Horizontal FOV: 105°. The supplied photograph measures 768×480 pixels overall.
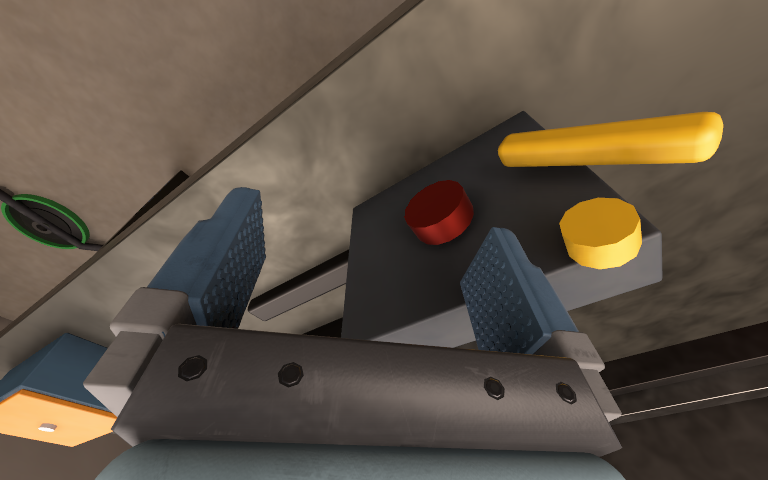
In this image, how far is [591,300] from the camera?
159 mm

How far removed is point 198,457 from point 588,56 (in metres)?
0.308

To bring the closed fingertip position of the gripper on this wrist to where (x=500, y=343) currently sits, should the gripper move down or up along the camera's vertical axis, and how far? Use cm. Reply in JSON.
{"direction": "down", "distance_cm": 3.7}

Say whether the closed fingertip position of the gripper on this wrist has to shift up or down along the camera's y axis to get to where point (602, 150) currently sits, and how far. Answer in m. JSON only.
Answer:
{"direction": "up", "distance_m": 0.045}

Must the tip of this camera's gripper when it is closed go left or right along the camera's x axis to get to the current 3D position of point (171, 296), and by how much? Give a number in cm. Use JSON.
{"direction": "left", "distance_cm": 4.6}

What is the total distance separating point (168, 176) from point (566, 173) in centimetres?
145.9

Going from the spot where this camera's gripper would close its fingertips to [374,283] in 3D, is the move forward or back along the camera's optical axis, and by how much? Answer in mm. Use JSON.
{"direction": "forward", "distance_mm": 81}

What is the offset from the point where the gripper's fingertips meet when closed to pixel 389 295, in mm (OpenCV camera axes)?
(8, 36, 65)

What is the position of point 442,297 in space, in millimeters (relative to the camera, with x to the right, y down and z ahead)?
(34, 33, 171)

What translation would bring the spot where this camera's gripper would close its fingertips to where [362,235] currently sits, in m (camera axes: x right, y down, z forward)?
(-0.015, -0.005, 0.132)

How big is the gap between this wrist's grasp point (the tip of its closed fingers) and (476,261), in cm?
4.8

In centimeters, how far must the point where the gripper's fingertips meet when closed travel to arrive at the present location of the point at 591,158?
11.8

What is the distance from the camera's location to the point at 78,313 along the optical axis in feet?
1.376

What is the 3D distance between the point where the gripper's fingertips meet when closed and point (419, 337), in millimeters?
81

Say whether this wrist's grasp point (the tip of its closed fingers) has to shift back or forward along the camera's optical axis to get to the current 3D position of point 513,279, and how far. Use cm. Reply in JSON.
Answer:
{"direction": "back", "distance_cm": 2.5}

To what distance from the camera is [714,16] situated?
208 millimetres

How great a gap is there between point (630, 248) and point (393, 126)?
19.2 centimetres

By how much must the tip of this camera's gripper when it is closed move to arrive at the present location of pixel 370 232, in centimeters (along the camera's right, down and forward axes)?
(-0.8, -0.8, 12.8)

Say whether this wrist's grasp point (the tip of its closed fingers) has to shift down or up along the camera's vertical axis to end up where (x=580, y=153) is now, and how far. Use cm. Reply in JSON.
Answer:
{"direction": "up", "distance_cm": 4.5}

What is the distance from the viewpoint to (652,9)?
8.04 inches
